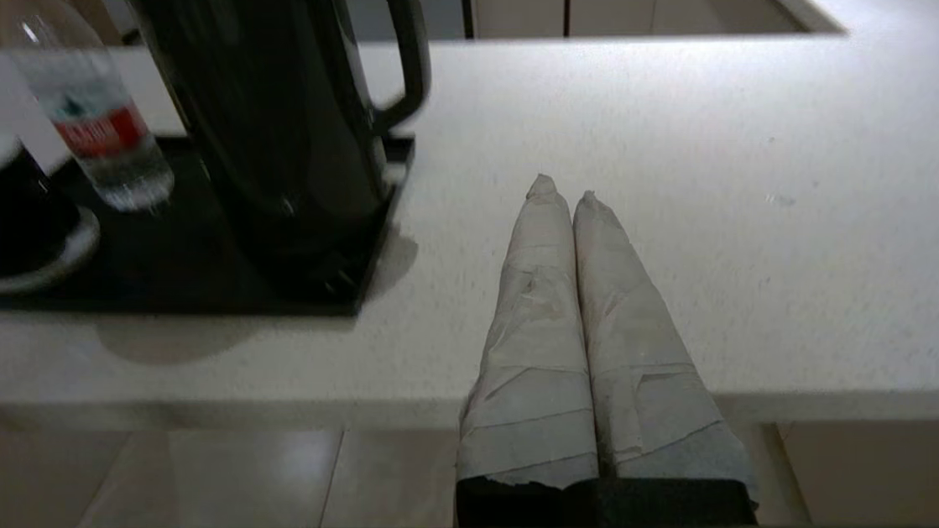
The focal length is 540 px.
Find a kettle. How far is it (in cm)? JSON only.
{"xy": [240, 9], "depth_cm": 32.4}
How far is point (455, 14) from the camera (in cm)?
180.6
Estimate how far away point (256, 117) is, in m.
0.366
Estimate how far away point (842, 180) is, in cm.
51.5
